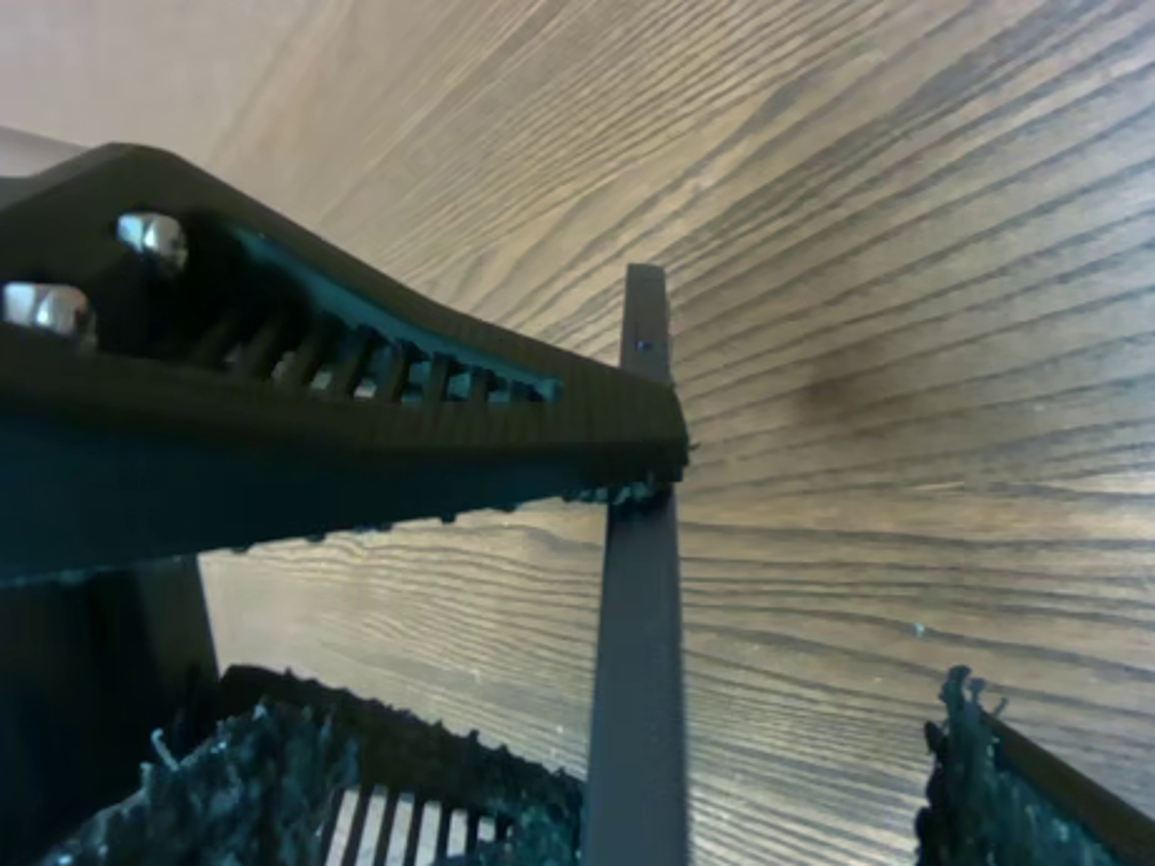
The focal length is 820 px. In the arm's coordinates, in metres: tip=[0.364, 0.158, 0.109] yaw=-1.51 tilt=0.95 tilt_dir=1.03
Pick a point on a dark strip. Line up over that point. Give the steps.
Dark strip: pixel (633, 844)
Where the gripper would land: (1064, 630)
Offset right in the picture: about 0.027 m (measured parallel to the ground, though from here the point appears left of the landing spot)
Offset up in the picture: about 0.004 m
Picture right, in the arm's axes = (cos(yaw), sin(yaw)) = (cos(-1.51), sin(-1.51)) = (0.061, -0.998)
Picture up, in the arm's axes = (-sin(yaw), cos(yaw)) = (0.998, 0.061)
Move = offset right * picture right + offset up * picture up = 0.027 * (0.061, -0.998) + 0.004 * (0.998, 0.061) = (0.006, -0.027) m
Target = tip + move = (0.364, 0.158) + (0.006, -0.027) = (0.370, 0.131) m
Distance to move = sqrt(0.006^2 + (-0.027)^2) = 0.028 m
Lined up to begin with (within 0.02 m)? 0.028 >= 0.02, so no
